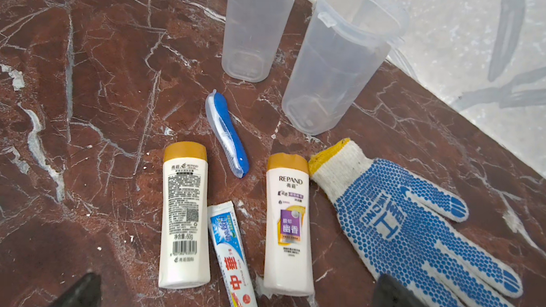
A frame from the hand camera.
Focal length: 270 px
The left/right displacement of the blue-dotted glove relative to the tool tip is seven inches right.
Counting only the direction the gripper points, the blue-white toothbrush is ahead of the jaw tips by eight inches.
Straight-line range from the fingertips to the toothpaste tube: six inches.
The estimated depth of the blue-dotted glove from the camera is eleven inches.
